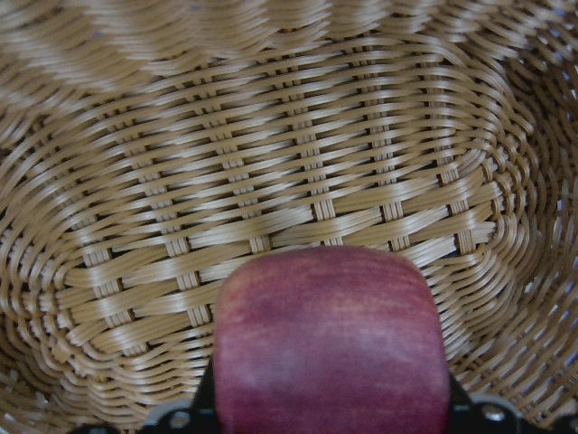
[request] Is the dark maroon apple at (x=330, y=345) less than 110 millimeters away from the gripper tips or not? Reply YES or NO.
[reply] YES
